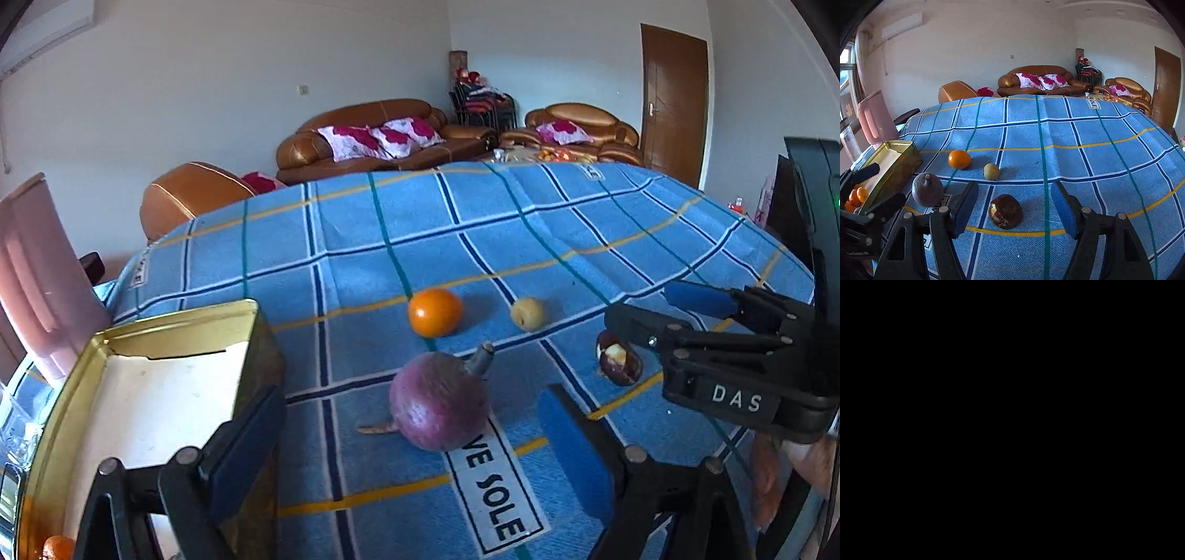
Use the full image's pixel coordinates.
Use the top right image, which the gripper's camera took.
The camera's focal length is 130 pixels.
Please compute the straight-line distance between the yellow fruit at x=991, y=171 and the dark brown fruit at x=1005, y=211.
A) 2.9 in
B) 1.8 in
A) 2.9 in
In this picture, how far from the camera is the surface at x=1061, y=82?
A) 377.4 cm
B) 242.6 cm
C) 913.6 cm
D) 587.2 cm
B) 242.6 cm
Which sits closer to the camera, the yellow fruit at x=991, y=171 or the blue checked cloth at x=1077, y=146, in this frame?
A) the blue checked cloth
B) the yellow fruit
B) the yellow fruit
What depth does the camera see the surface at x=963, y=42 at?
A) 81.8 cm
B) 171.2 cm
B) 171.2 cm
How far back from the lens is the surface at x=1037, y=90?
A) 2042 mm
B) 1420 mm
A) 2042 mm
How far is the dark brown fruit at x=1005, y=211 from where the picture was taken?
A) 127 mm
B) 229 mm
A) 127 mm
